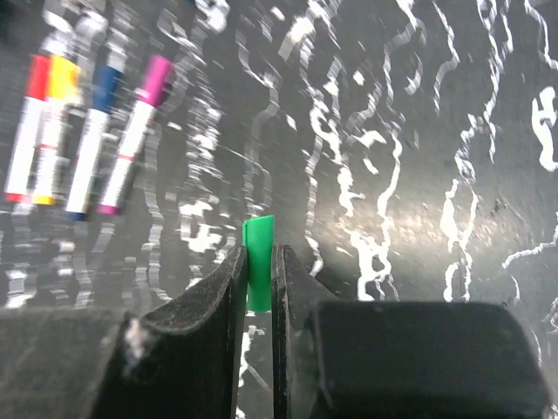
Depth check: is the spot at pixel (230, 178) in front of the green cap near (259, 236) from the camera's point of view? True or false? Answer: false
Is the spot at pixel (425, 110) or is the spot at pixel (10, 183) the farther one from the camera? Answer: the spot at pixel (10, 183)
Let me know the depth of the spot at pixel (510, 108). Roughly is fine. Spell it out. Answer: twenty-two centimetres
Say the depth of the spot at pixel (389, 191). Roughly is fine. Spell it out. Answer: twenty-four centimetres
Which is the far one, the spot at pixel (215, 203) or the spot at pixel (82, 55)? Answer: the spot at pixel (82, 55)
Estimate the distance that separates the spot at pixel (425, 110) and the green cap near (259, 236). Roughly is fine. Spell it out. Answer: seventeen centimetres
